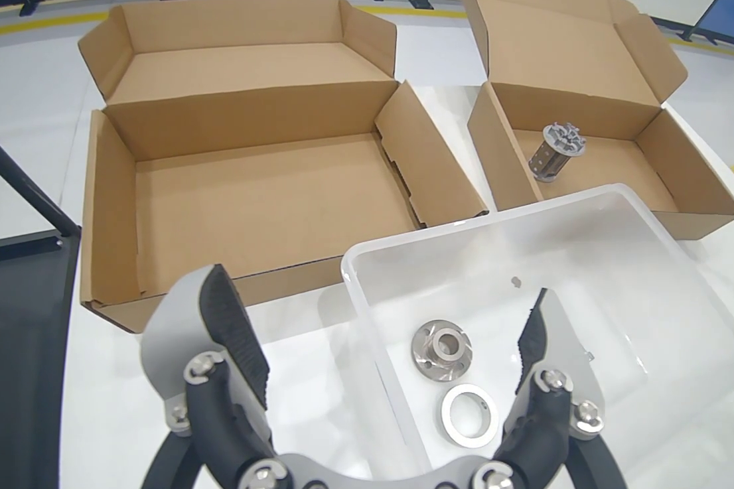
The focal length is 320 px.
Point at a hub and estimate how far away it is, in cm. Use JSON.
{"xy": [440, 348], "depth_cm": 29.3}
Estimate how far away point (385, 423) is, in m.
0.269
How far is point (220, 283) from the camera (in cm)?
10.3
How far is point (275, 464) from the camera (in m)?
0.064
